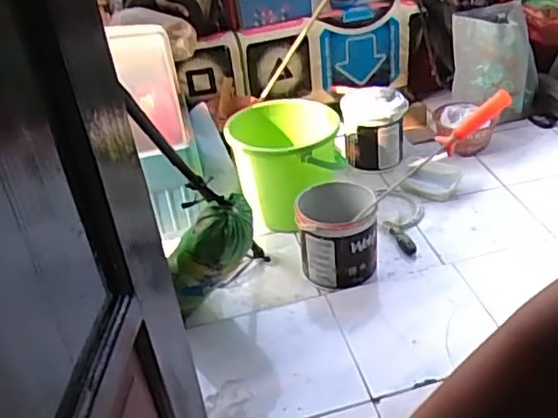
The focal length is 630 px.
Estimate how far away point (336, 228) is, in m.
1.276
